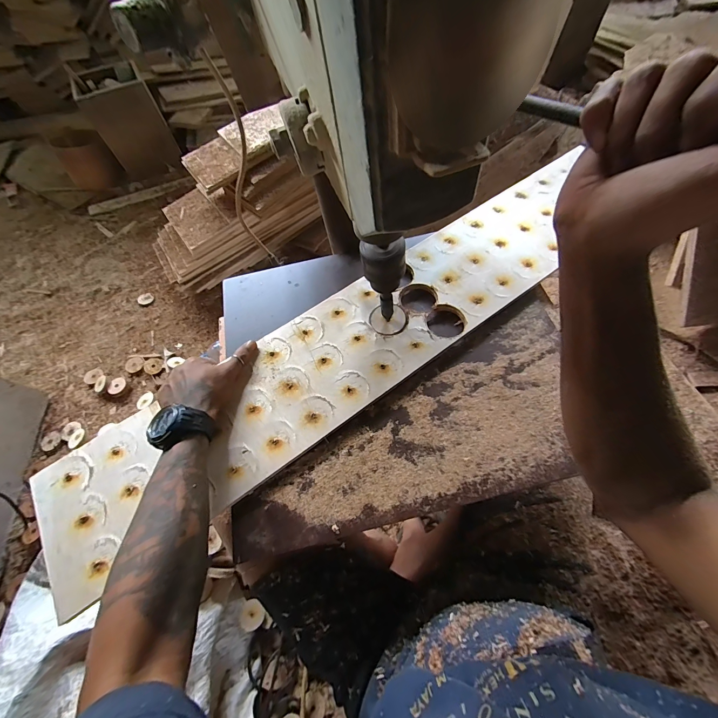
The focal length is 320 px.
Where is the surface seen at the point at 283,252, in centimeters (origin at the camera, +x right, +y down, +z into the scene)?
(-28.4, -40.3, 119.6)

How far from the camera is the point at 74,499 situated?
0.395 meters

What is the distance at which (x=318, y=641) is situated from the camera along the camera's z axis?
404 mm

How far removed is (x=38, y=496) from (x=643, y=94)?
67.3 cm

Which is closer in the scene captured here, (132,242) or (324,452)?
(324,452)

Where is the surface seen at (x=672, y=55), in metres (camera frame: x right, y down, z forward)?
(1.086, -1.051, 1.061)

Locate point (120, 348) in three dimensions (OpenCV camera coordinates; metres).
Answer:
(-0.783, -0.035, 1.047)

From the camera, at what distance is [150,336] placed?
105.6cm

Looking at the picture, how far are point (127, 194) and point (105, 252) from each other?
0.327 meters

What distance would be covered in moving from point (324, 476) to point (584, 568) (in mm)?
382

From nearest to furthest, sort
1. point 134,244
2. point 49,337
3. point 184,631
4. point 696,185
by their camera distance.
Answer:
point 696,185 → point 184,631 → point 49,337 → point 134,244

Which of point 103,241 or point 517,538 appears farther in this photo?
point 103,241

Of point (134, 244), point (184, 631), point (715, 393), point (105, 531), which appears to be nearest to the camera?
point (184, 631)

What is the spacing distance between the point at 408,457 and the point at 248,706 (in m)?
0.680

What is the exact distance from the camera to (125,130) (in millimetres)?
1258

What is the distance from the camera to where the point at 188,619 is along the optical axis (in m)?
0.270

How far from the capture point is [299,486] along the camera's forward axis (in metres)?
0.395

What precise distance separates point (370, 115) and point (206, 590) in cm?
88.1

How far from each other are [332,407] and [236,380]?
5.50 inches

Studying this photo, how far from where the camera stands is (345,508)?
1.248 ft

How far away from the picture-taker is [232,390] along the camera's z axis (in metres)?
0.434

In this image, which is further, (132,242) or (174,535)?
(132,242)

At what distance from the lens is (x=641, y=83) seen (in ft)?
0.511
